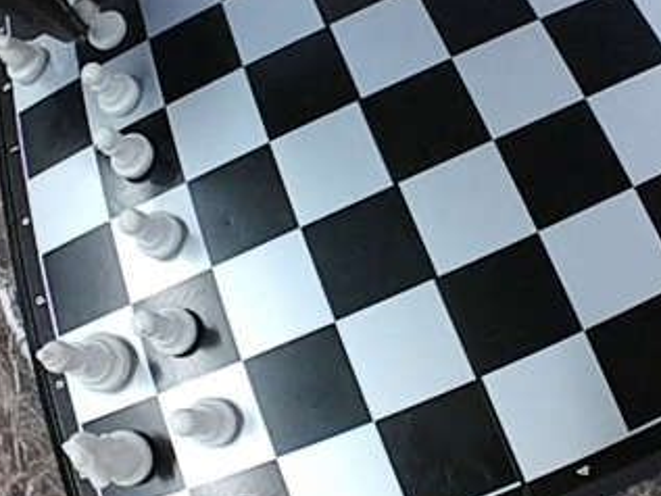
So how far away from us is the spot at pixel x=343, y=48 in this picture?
23.1 cm
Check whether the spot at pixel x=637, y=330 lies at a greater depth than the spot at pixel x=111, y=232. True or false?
False
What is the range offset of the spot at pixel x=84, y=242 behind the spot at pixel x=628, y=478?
6.4 cm
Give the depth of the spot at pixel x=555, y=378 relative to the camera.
18.9 cm
